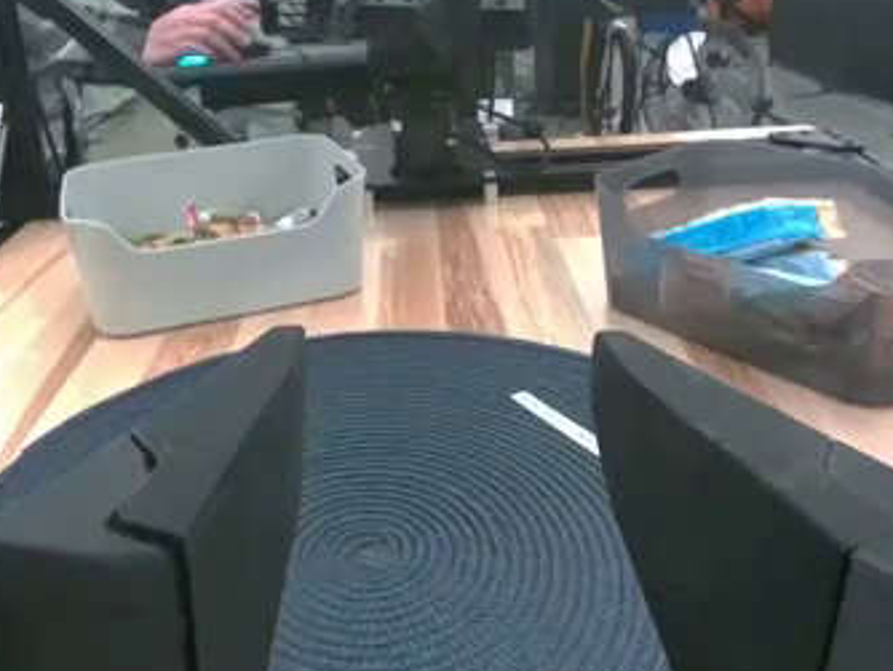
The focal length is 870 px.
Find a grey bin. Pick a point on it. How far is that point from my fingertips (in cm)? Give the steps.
Where the fingertips would meet: pixel (452, 361), depth ≈ 10.9 cm
Grey bin: pixel (225, 276), depth ≈ 55.1 cm
Forward = object depth - fingertip depth = 55.1 - 10.9 = 44.2 cm
Right of the fingertips ≈ -10.1 cm
Down from the fingertips ≈ 2.2 cm
Distance = √(forward² + right² + down²) = √(44.2² + (-10.1)² + 2.2²) = 45.4 cm
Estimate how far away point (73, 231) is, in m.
0.519
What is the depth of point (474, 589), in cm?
32.6
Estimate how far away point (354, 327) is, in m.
0.541
